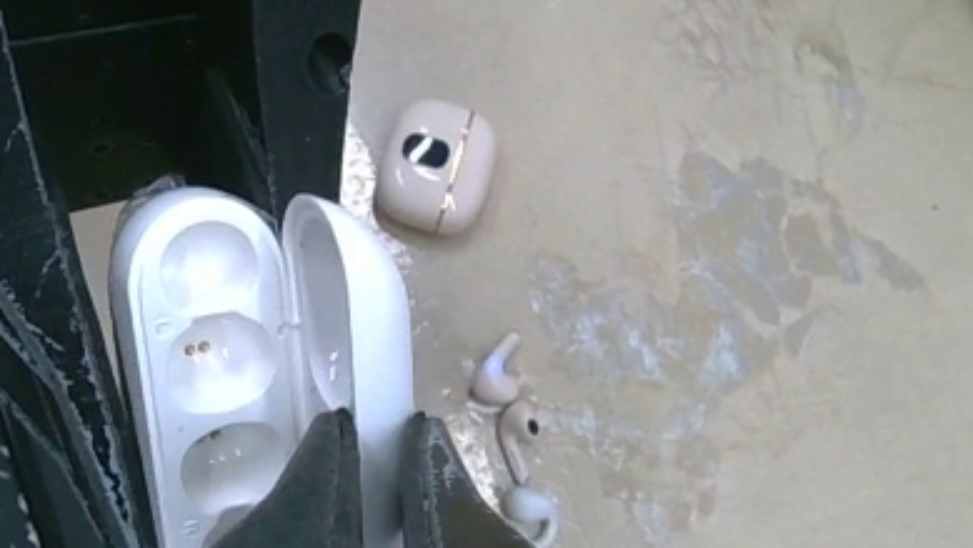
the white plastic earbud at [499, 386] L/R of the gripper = right
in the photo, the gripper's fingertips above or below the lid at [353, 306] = below
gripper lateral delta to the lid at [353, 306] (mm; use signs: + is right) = -4
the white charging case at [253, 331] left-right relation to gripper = left
